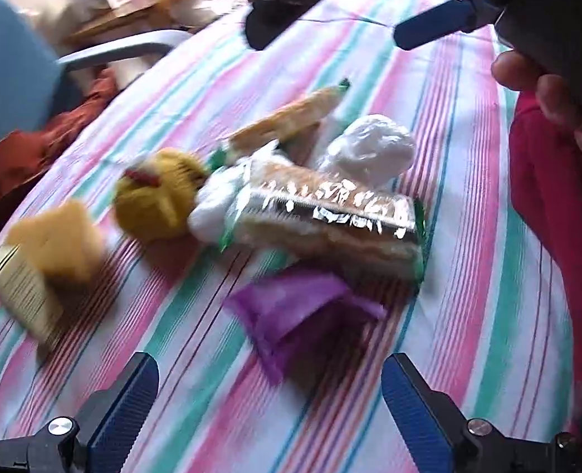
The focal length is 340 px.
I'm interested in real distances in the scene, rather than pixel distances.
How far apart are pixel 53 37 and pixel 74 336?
128.2cm

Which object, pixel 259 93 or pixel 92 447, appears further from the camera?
pixel 259 93

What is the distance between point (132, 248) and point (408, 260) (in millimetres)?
192

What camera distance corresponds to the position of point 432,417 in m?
0.075

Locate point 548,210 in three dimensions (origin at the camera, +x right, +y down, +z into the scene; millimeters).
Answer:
(151, -18, 159)

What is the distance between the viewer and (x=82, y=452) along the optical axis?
5.7cm

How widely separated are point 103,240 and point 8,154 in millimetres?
341

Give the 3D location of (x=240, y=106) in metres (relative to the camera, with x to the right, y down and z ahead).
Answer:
(-0.047, -0.127, 0.316)

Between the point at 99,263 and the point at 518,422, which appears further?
the point at 99,263

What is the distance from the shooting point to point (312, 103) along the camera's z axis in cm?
23.3

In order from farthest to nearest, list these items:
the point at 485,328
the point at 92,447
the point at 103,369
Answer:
the point at 103,369, the point at 485,328, the point at 92,447

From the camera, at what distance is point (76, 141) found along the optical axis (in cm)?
36.4

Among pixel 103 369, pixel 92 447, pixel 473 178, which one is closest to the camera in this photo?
pixel 92 447

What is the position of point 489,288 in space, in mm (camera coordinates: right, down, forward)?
(110, 26, 164)

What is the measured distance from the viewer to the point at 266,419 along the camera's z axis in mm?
150

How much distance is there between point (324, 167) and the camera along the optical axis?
21.1 centimetres

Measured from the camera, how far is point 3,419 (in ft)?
0.539

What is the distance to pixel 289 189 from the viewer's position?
0.178 meters

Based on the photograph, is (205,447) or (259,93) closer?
(205,447)

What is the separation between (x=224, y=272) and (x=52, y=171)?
30.1 centimetres

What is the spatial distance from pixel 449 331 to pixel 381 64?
28.0cm

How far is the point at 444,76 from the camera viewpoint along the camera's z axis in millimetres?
289

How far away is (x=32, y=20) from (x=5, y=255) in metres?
1.127
